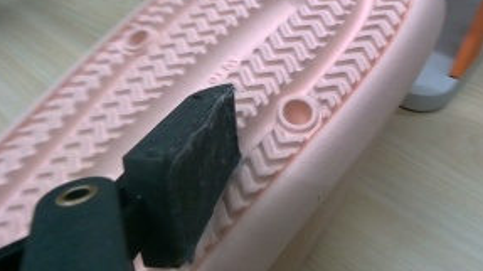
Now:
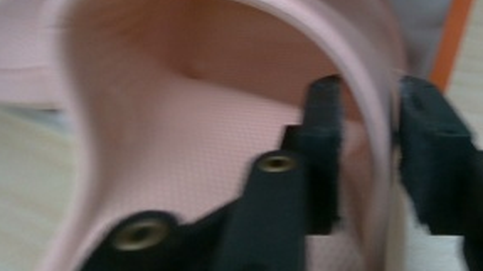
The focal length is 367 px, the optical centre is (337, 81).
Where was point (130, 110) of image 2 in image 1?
hidden
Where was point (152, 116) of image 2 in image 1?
hidden
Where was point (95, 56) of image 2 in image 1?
out of view
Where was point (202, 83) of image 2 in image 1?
hidden
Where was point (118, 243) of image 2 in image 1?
on the gripper
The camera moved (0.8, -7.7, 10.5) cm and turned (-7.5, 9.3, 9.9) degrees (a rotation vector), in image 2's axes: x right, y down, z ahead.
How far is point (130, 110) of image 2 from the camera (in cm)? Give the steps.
Match in image 1: hidden, so can't triangulate
Depth ≈ 13.2 cm
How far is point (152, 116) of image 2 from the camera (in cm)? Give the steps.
Match in image 1: hidden, so can't triangulate
Depth ≈ 14.2 cm
